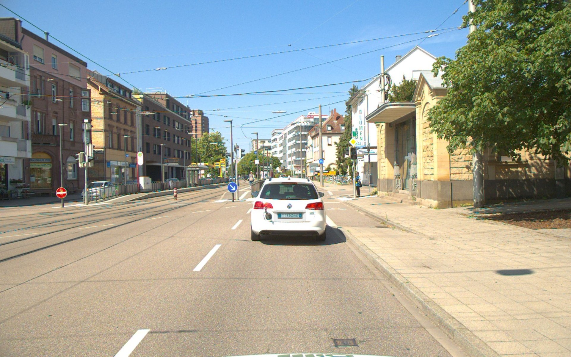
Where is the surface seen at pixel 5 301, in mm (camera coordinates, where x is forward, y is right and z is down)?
(6239, -3704, 1556)

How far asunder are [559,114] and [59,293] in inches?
470

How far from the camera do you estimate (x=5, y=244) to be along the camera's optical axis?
40.2 ft

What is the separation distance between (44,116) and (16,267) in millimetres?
42632

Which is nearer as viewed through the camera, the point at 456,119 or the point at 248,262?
the point at 248,262

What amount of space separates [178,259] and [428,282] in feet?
15.1

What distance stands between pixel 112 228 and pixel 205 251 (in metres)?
6.60

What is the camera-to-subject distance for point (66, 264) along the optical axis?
8.89m

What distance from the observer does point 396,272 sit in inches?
282

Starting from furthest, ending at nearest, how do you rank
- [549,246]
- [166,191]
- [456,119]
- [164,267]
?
[166,191] > [456,119] > [549,246] > [164,267]

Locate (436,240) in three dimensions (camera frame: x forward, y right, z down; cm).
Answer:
(1063, 324, 136)

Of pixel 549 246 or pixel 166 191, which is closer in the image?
pixel 549 246

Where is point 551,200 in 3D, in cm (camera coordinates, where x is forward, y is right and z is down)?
(1786, 972, 90)

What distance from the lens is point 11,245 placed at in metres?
11.8

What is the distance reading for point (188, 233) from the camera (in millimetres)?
12943

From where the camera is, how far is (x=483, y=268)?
286 inches

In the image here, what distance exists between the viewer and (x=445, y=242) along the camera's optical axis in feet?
33.7

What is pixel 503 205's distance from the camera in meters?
17.7

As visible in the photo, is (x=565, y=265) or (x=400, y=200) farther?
(x=400, y=200)

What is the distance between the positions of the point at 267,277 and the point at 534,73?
851 cm

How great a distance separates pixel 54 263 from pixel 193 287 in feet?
13.0

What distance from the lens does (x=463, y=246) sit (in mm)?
9541

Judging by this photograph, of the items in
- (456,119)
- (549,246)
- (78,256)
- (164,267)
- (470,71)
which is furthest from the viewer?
(456,119)
